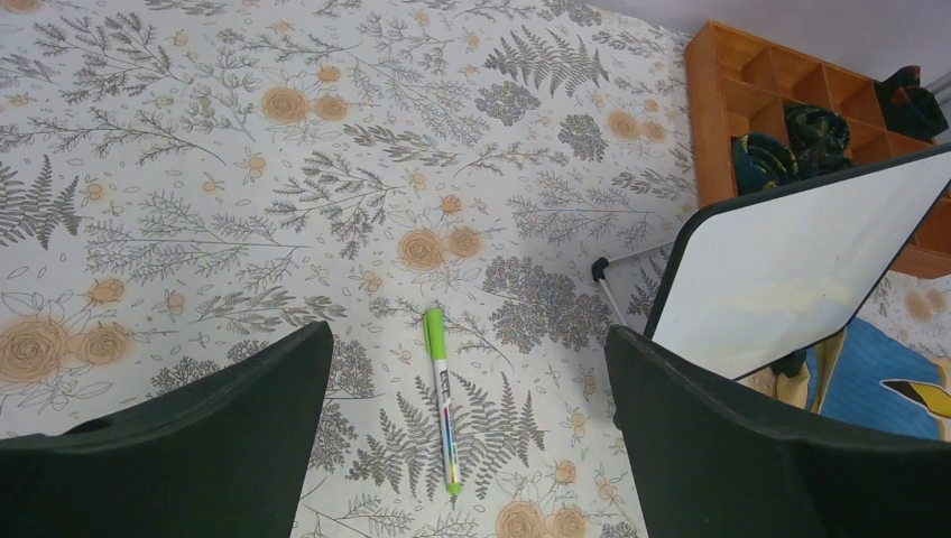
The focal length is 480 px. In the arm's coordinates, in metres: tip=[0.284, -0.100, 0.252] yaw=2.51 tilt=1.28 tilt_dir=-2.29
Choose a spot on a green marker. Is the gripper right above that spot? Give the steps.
Green marker: pixel (434, 333)
Going straight down, the gripper lands at: (385, 416)
Gap right in the picture ≈ 0.033 m
Gap up in the picture ≈ 0.065 m
Picture right, in the arm's axes = (cos(yaw), sin(yaw)) = (cos(2.51), sin(2.51)) = (-0.807, 0.590)
Picture up, in the arm's axes = (-sin(yaw), cos(yaw)) = (-0.590, -0.807)
Move = gap right * picture right + gap up * picture up = 0.033 * (-0.807, 0.590) + 0.065 * (-0.590, -0.807) = (-0.065, -0.033) m
Target = tip + move = (0.284, -0.100) + (-0.065, -0.033) = (0.219, -0.133) m
Distance to move = sqrt((-0.065)^2 + (-0.033)^2) = 0.073 m
Lined up (within 0.02 m)? 0.073 >= 0.02, so no
